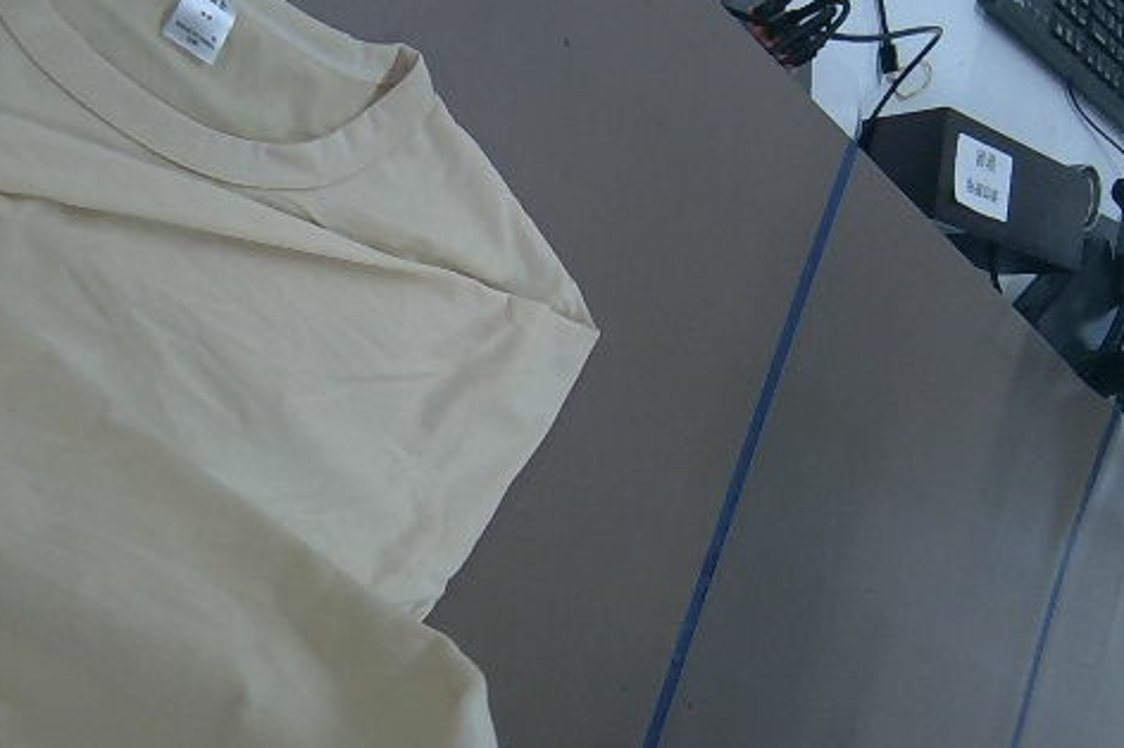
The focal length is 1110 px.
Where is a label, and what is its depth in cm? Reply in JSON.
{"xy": [984, 170], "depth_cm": 82.0}
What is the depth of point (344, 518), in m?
0.458
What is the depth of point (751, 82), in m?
0.599
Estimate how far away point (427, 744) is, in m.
0.210
